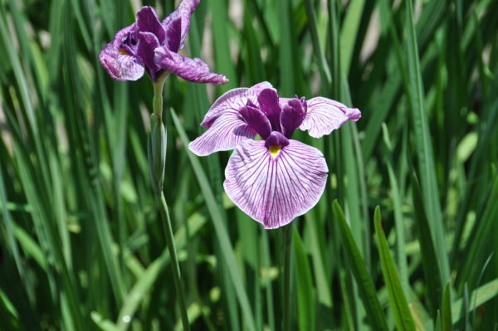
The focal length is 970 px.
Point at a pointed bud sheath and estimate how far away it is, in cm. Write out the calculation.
Pixel: (157, 153)
Endpoints: (155, 114), (157, 193)
Size in pixels = sqrt((157 - 155)^2 + (193 - 114)^2) = 79 px
Physical size ≈ 6.4 cm
Distance from the camera = focal length * physical size / size in pixels = 970 * 6.4 / 79 = 78.6 cm
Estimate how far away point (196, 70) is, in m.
0.75
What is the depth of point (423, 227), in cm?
94.1
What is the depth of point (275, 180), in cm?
74.2
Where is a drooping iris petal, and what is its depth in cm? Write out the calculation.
Pixel: (275, 181)
Endpoints: (223, 183), (326, 179)
Size in pixels = sqrt((326 - 223)^2 + (183 - 179)^2) = 103 px
Physical size ≈ 7.9 cm
Distance from the camera = focal length * physical size / size in pixels = 970 * 7.9 / 103 = 74.4 cm
